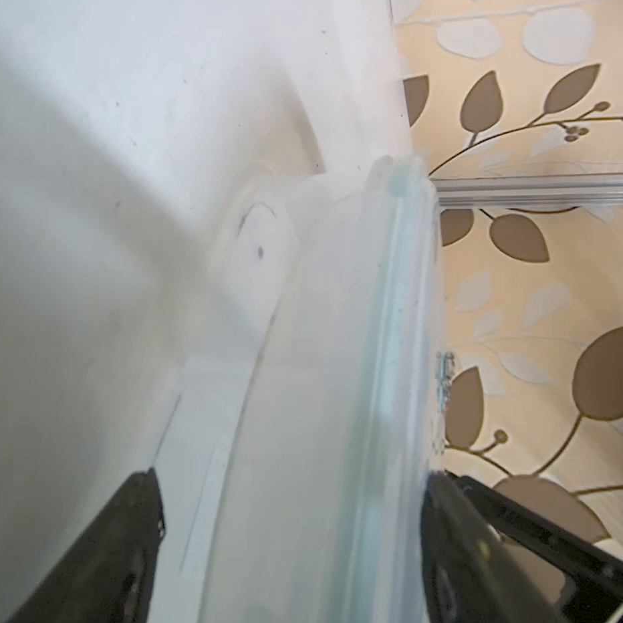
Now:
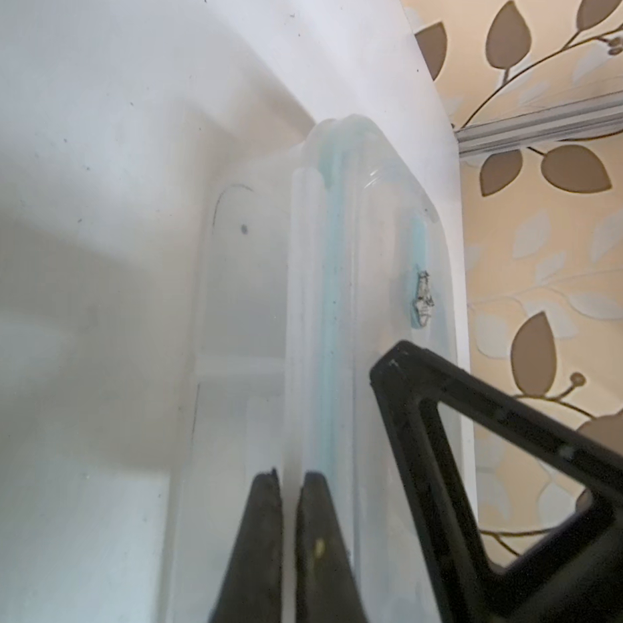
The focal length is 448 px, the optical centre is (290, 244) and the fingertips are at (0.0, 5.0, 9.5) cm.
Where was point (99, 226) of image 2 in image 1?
[136, 213]
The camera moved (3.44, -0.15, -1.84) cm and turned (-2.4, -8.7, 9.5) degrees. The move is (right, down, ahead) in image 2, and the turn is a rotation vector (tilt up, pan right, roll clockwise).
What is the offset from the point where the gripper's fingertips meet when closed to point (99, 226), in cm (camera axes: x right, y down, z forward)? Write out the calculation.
Match in image 1: (136, 213)
Lens distortion: small
With the camera's turn undone = (136, 213) rotated by (2.4, 8.7, -9.5) degrees = (204, 215)
Disparity in x = 204 - 99 = 105 px
Pixels from centre = 204 - 290 = -86 px
Depth = (focal length * move right - pixels from centre * move ahead) / disparity = (448 * 3.44 - (-86) * (-1.84)) / 105 = (1541.12 - 158.24) / 105 = 1382.88 / 105 = 13.2 cm
Right of the camera = (x - centre x) * depth / focal length = (99 - 290) * 13.2 / 448 = -5.6 cm
Down from the camera = (y - centre y) * depth / focal length = (226 - 244) * 13.2 / 448 = -0.5 cm
Offset = (right, down, depth) - fingertips = (-5.6, -0.5, 13.2) - (0.0, 5.0, 9.5) = (-5.6, -5.5, 3.7) cm
If I closed now, would that point be between the fingertips? no
